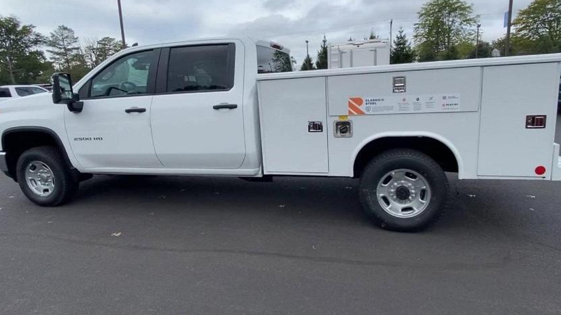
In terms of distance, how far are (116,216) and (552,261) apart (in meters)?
4.64

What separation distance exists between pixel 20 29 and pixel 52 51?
580cm

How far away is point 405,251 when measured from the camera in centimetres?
360

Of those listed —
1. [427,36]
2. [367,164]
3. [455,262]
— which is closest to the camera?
[455,262]

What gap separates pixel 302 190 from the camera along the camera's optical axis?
570cm

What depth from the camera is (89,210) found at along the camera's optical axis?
5.20m

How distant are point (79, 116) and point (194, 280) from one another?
2.76 metres

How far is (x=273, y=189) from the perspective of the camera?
5.82 metres

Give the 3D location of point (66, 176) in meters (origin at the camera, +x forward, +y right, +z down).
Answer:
(5.20, -2.78, 0.24)

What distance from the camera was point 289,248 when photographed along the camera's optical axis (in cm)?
379

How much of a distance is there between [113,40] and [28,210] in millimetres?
43503

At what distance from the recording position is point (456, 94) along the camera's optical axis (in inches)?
137

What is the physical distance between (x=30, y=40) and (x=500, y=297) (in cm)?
7055

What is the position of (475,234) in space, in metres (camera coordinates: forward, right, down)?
(3.91, 1.96, 0.77)

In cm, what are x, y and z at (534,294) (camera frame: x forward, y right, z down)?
(285, 186, 100)

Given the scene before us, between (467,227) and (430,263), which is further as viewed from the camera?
(467,227)

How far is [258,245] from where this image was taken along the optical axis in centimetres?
389

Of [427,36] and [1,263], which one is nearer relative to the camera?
[1,263]

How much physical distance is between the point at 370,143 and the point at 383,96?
52 centimetres

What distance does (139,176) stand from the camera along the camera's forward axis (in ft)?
21.8

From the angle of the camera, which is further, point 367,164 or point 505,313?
point 367,164

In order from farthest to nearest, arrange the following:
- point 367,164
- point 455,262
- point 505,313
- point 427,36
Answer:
1. point 427,36
2. point 367,164
3. point 455,262
4. point 505,313

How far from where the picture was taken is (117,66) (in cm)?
473
